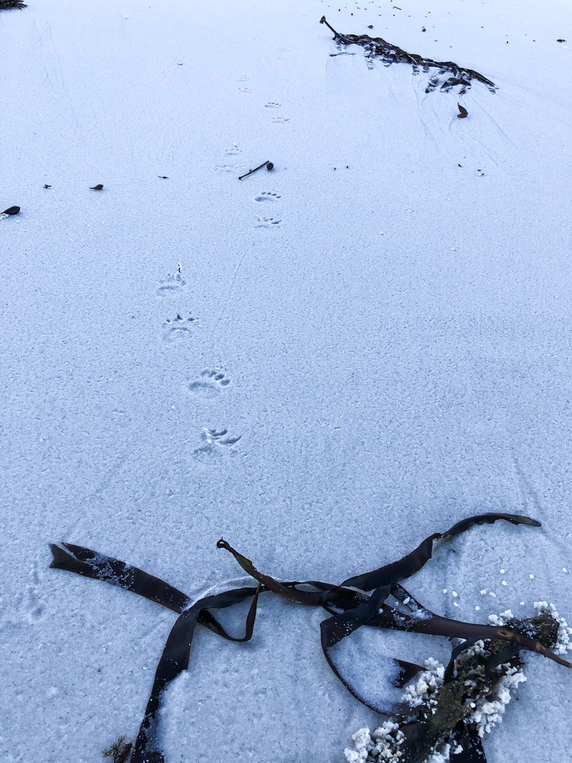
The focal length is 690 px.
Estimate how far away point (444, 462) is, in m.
1.622
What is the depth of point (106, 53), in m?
3.083
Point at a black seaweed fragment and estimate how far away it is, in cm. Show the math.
Pixel: (414, 62)
Opposite edges: (319, 22), (493, 90)
Size in pixels = √((493 - 319)² + (90 - 22)²) = 187 px
Actual size ≈ 88.0 cm
Depth = focal length × actual size / size in pixels = 690 × 88.0 / 187 = 324.7 cm
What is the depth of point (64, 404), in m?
1.675
